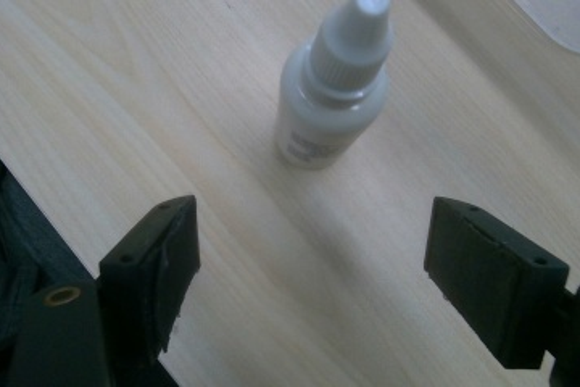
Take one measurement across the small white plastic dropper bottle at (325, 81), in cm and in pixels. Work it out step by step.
Physical size ≈ 2.8 cm
Edges: (281, 77), (385, 88)
Size in pixels = √((385 − 281)² + (88 − 77)²) = 105 px
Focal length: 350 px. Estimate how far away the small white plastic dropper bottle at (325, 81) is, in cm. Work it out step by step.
Distance from the camera = focal length × physical size / size in pixels = 350 × 2.8 / 105 = 9.3 cm
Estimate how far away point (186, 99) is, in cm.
14.5
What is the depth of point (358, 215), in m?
0.143
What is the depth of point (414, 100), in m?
0.150
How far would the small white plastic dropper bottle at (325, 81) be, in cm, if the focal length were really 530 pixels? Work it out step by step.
Distance from the camera = focal length × physical size / size in pixels = 530 × 2.8 / 105 = 14.1 cm
